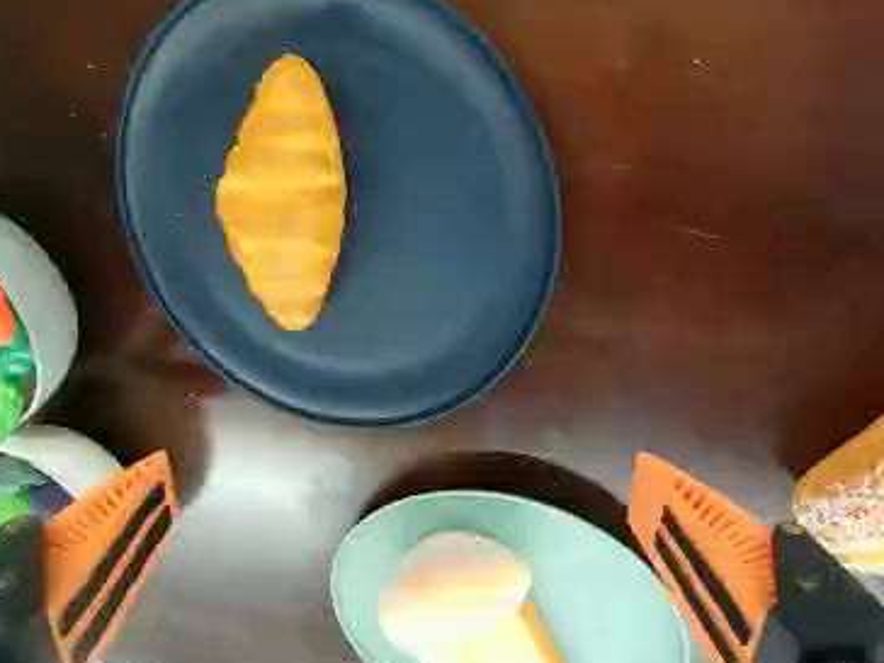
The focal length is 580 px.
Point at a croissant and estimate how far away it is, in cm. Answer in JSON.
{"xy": [285, 190], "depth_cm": 28.2}
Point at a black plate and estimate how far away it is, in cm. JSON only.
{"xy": [452, 234], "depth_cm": 30.7}
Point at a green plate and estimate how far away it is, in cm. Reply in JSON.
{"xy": [635, 630], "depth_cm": 38.9}
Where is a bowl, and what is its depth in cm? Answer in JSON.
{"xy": [44, 285], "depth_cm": 36.5}
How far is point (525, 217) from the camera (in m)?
0.29
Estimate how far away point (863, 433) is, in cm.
29.2
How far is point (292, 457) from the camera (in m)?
0.42
